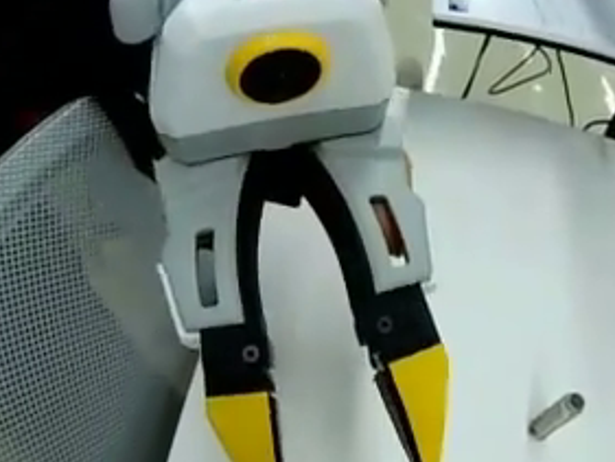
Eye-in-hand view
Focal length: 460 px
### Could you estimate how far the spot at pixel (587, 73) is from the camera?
About 2072 mm

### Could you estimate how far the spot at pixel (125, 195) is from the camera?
About 281 mm

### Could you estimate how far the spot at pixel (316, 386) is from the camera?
About 291 mm

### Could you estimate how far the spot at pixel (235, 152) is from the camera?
About 154 mm

